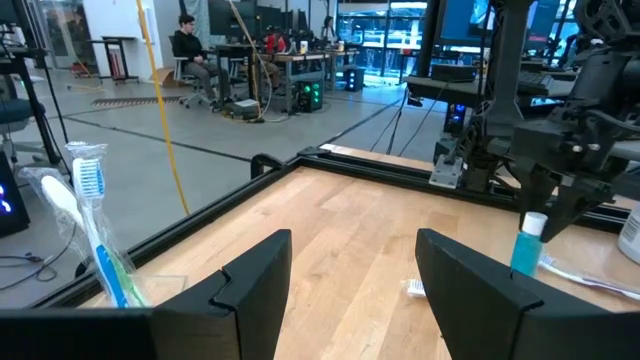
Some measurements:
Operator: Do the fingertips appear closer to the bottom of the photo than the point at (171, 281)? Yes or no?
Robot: No.
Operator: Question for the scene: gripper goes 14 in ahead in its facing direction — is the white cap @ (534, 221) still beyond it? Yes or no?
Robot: No.
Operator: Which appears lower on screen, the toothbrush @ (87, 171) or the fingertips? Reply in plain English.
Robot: In the shot, the fingertips appear lower than the toothbrush @ (87, 171).
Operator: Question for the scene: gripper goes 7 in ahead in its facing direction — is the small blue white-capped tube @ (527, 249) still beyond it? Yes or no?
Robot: Yes.
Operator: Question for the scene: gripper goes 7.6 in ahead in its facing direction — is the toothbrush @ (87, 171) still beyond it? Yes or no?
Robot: No.
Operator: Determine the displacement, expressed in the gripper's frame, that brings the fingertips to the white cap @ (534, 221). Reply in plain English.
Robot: In the gripper's own frame, the offset from the fingertips to the white cap @ (534, 221) is 9.0 in to the right, 4.3 in down and 9.1 in forward.
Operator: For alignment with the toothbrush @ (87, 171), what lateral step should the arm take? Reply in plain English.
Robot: For the toothbrush @ (87, 171): 6.9 in to the left.
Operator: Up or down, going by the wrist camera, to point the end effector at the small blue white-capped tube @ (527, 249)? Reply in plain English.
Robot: Go down.
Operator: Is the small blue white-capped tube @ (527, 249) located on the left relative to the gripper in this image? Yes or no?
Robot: No.
